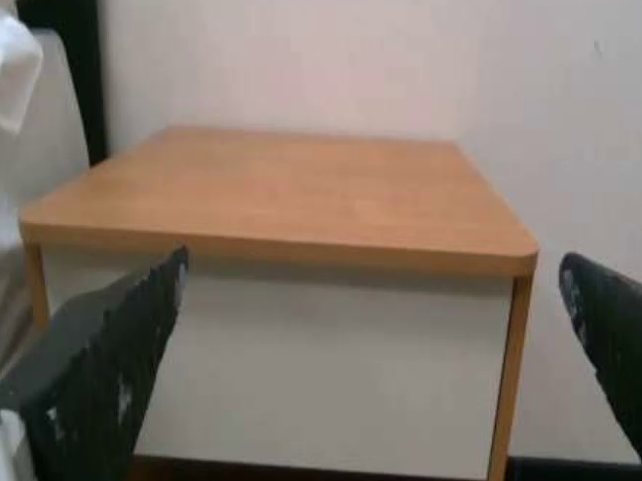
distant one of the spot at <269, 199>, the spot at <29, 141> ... the spot at <29, 141>
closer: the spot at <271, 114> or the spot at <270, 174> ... the spot at <270, 174>
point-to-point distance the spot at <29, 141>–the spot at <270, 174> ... 242 mm
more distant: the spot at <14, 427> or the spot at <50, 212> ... the spot at <50, 212>
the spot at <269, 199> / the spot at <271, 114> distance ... 270 mm
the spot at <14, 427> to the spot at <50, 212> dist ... 334 mm
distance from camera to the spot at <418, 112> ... 637 mm
